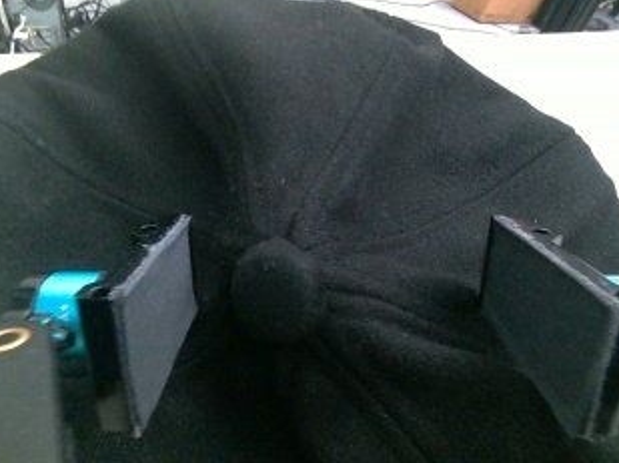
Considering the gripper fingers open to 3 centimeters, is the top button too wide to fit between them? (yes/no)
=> No
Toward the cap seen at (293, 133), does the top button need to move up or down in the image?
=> Up
